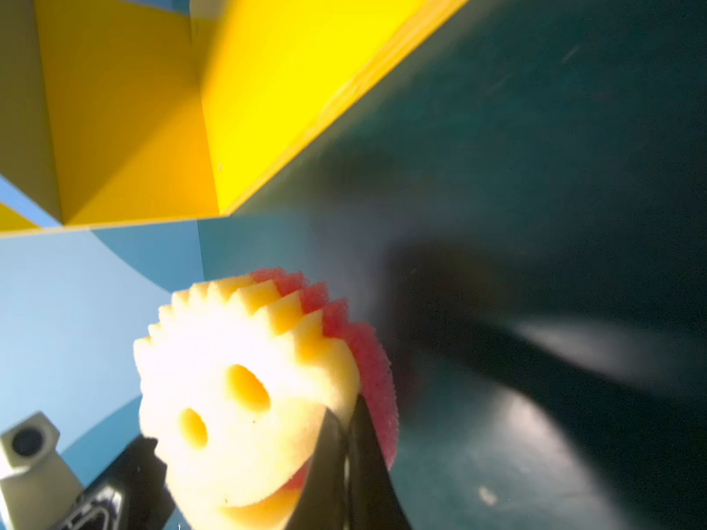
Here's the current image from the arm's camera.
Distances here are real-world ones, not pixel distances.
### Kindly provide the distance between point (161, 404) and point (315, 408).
Just about 7.2 cm.

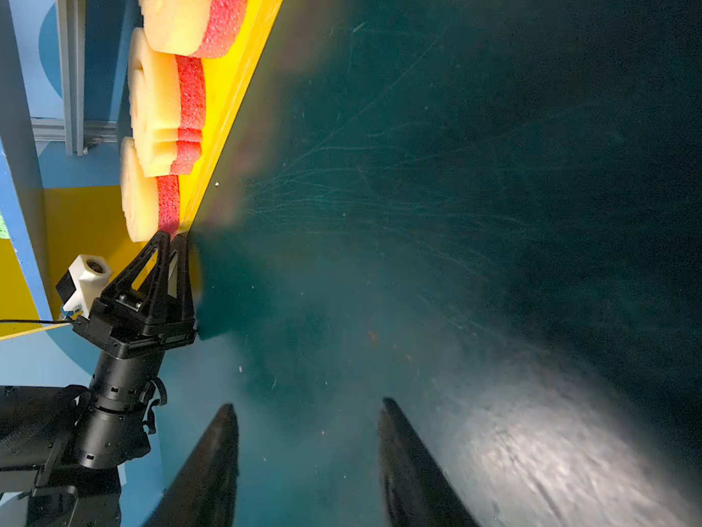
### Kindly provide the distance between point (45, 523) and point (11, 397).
Just about 10.4 cm.

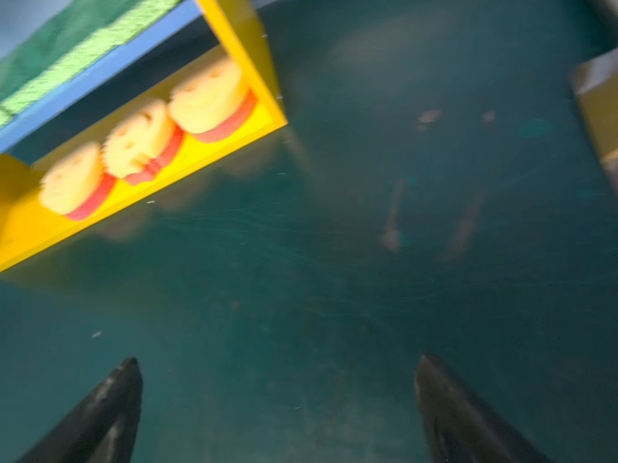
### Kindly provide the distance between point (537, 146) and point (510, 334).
Just about 12.2 cm.

